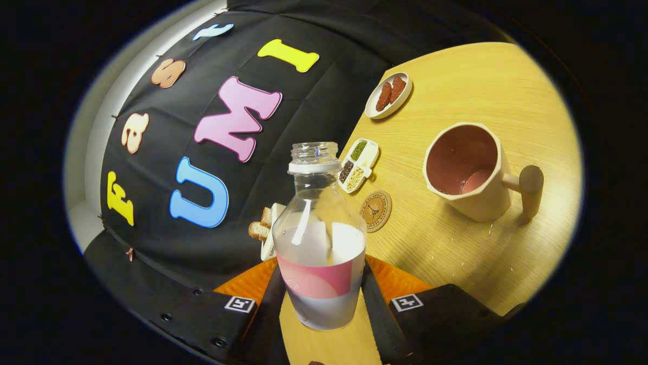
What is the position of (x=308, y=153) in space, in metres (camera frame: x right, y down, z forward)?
(-0.009, -0.018, 0.099)

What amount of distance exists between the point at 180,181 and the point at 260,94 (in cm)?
53.5

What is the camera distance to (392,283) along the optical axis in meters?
0.091

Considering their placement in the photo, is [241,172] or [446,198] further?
[241,172]

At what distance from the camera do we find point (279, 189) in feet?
2.293

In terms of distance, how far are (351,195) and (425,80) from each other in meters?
0.465

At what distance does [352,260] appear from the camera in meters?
0.097

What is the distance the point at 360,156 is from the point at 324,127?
28.7cm

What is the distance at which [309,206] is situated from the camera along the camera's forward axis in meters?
0.100

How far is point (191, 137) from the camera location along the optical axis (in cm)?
56.1

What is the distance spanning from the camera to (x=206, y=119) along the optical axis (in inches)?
22.19

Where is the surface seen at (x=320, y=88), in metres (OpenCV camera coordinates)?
(-0.015, -0.461, 0.666)

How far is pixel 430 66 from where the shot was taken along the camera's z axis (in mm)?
378

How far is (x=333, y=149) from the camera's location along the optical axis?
10.3 centimetres

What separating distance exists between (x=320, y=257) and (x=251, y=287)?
0.052 metres

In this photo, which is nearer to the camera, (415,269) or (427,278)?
(427,278)

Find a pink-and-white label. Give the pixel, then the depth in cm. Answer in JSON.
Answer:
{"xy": [321, 242], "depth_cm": 9.3}

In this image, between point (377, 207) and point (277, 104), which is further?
point (277, 104)

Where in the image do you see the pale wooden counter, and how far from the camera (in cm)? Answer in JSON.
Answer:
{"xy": [463, 253], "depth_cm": 16.0}
